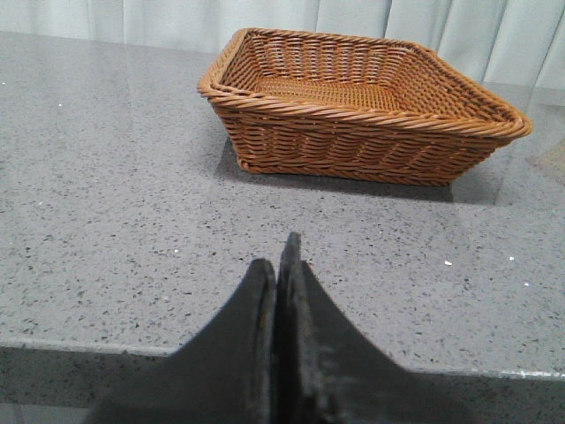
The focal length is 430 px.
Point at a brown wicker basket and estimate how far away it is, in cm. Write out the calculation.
Position in the image: (359, 108)
Edge pixels: (205, 96), (529, 120)
Size in pixels = sqrt((529 - 205)**2 + (120 - 96)**2) = 325 px
Real size ~ 22.7 cm
Distance = focal length * real size / size in pixels = 430 * 22.7 / 325 = 30.0 cm
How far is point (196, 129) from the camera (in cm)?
41.1
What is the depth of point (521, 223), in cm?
31.2
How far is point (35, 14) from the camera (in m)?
0.703
